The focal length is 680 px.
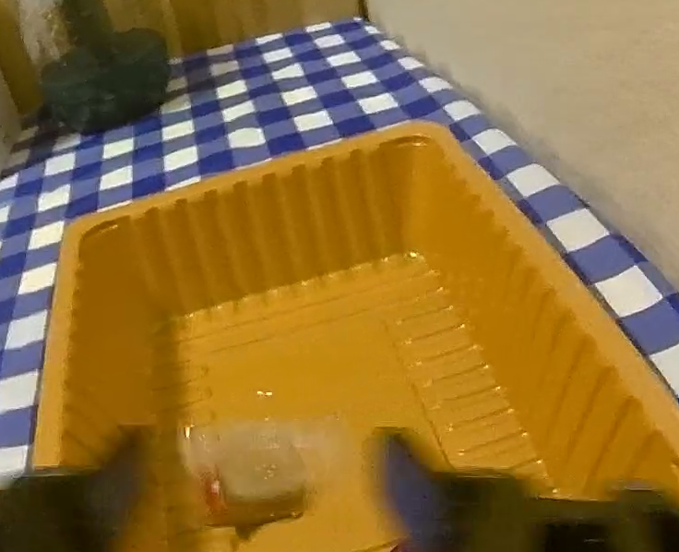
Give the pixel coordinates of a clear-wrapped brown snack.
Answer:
(261,469)

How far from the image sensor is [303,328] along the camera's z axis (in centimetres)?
36.1

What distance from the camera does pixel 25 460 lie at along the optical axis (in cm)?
31.6

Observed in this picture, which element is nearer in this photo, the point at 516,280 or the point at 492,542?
the point at 492,542

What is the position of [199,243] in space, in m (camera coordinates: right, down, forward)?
(-0.076, -0.018, 0.370)

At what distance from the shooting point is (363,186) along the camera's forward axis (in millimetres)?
377

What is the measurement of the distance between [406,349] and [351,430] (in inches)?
2.12

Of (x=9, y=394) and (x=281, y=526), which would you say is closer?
(x=281, y=526)

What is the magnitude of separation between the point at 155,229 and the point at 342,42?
39.6 centimetres

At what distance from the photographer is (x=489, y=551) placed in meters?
0.077

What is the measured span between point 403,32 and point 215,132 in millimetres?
226

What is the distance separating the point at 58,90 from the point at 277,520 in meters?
0.480

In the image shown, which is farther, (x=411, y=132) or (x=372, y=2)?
(x=372, y=2)

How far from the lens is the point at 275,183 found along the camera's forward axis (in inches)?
14.49

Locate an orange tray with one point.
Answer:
[450, 192]

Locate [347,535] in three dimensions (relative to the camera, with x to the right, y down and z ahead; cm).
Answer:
(0.5, 10.3, 26.1)

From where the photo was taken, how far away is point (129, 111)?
1.994 feet

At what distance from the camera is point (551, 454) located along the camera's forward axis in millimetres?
263

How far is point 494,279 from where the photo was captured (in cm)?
30.5
